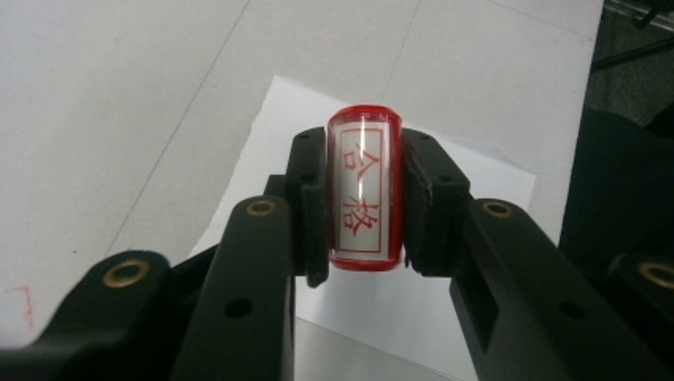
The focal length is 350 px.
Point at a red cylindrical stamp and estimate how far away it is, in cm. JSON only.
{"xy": [363, 127], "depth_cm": 10.1}
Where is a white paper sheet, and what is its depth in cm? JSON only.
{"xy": [390, 308], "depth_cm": 15.8}
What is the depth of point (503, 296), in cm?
6.2
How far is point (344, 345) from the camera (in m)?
0.153
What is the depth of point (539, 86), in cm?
19.6
